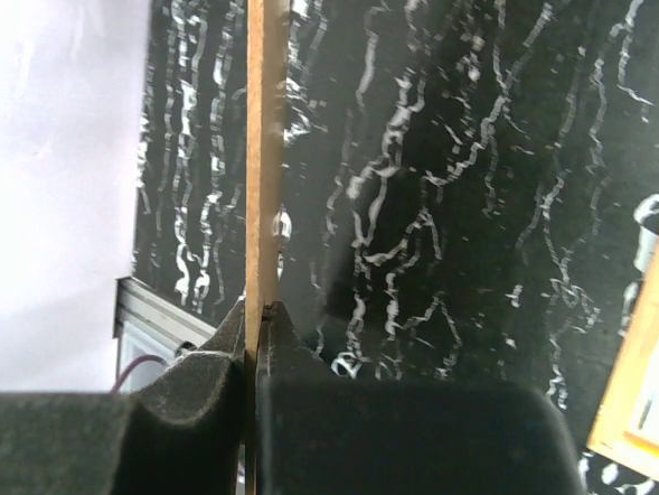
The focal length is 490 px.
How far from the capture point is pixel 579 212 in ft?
1.089

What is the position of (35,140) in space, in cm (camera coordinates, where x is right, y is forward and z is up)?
(-35.0, 54.4, 12.7)

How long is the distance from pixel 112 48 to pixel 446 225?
1.572ft

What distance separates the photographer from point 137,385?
68.6 cm

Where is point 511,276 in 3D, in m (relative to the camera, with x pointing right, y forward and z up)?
(0.129, 0.359, -0.021)

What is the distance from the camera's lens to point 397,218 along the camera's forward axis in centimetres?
41.1

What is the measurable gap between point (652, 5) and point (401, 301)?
0.829ft

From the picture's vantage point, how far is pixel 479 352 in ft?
1.236

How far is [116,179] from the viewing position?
640 mm

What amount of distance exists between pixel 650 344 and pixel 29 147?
0.619m

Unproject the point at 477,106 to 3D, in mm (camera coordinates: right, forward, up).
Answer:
(106, 366, 102)

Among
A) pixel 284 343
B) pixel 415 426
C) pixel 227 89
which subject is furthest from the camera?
pixel 227 89

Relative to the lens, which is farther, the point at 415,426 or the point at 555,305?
the point at 555,305

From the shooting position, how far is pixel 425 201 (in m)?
0.395

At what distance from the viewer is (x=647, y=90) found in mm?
307

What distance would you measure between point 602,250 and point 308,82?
0.927 feet

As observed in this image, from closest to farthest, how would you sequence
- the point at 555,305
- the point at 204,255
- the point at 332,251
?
the point at 555,305 → the point at 332,251 → the point at 204,255

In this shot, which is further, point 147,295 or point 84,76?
point 147,295

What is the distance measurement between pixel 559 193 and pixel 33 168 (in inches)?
21.80

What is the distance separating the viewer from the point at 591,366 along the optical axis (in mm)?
333

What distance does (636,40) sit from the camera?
309 mm

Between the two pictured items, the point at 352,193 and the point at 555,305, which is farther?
the point at 352,193

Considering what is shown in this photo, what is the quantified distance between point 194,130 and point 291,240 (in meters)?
0.197
